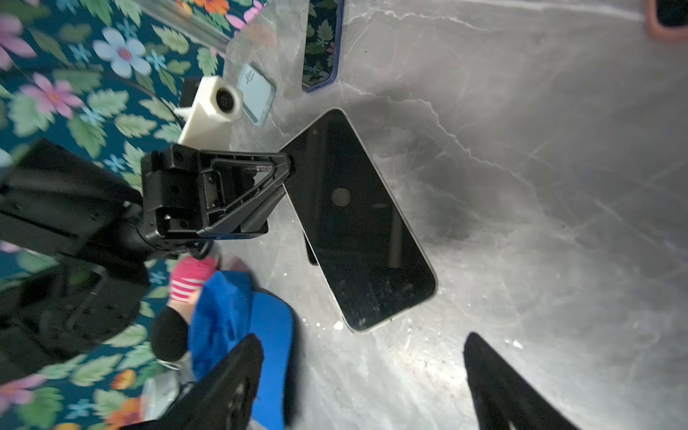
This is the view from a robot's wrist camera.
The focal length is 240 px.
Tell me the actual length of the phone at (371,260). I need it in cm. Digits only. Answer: 14.3
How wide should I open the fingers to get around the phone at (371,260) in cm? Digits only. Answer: 7.1
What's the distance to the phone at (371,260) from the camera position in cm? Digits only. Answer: 16.2
